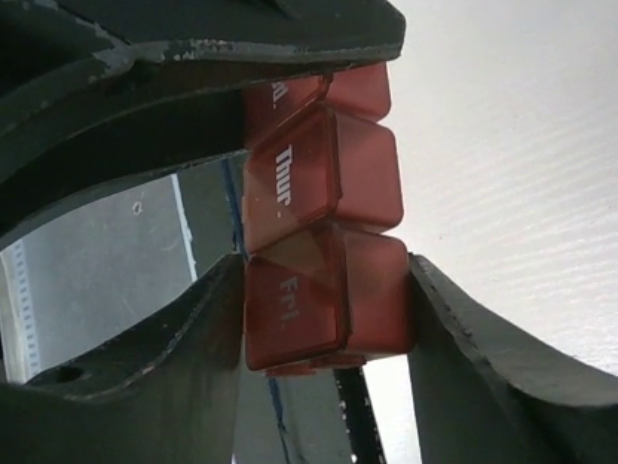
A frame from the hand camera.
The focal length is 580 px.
Between the surface at [138, 253] and the surface at [97, 378], the one closer to the camera is the surface at [97, 378].
The nearer to the camera, of the surface at [14, 9] and the surface at [162, 272], is the surface at [14, 9].
The scene depth at the surface at [293, 167] is 13.6 centimetres.
In camera coordinates, the surface at [285, 445] has a depth of 39.9 centimetres.
